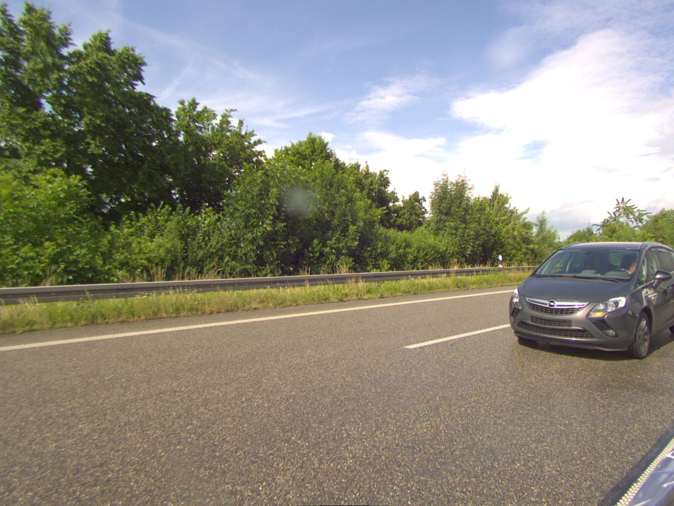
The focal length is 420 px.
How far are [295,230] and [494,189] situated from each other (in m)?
22.4

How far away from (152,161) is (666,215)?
75.0 m

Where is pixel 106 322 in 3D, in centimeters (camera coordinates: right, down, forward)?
(-463, 135, 851)

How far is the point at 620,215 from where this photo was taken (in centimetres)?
5633

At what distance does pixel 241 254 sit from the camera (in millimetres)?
15246

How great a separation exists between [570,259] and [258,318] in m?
6.39

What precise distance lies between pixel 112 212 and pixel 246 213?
7.10m

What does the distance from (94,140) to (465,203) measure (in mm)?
17549

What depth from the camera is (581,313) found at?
18.5ft

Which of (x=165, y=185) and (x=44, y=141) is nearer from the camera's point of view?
(x=44, y=141)

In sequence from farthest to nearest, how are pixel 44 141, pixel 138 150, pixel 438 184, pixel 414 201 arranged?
pixel 414 201, pixel 438 184, pixel 138 150, pixel 44 141

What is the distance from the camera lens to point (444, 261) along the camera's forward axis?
2113cm

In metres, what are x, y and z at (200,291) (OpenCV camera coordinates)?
(-3.33, 0.90, 10.29)

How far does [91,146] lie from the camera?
1468cm

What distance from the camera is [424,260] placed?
1985cm

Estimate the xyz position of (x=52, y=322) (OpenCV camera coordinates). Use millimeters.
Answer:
(-5385, 1264, 8035)

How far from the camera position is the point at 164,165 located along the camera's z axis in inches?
657

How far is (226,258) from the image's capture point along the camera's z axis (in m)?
13.9

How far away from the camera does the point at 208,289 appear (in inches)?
415

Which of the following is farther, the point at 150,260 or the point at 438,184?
the point at 438,184

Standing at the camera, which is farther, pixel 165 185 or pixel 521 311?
pixel 165 185

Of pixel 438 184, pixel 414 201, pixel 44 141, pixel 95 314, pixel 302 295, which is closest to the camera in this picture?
pixel 95 314

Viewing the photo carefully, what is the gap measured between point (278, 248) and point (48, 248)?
692cm
